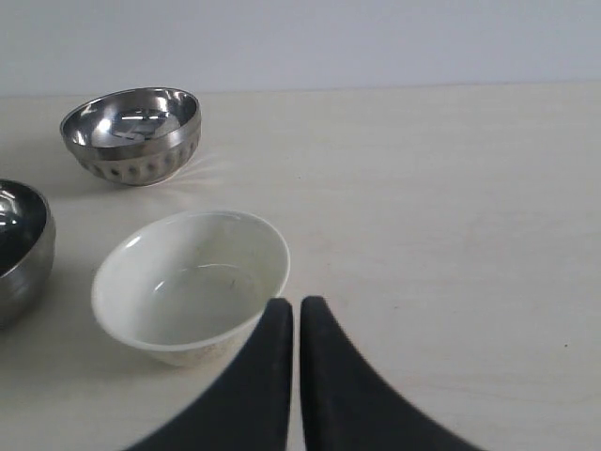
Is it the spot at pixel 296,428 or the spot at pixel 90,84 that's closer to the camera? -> The spot at pixel 296,428.
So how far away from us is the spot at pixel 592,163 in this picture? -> Approx. 492 mm.
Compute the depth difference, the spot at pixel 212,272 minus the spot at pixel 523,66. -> Approx. -290 mm.
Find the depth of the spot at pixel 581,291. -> Approx. 349 mm.
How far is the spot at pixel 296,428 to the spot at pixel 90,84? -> Approx. 629 mm.
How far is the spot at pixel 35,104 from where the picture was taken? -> Approx. 689 mm.
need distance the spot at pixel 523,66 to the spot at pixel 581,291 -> Approx. 416 mm.
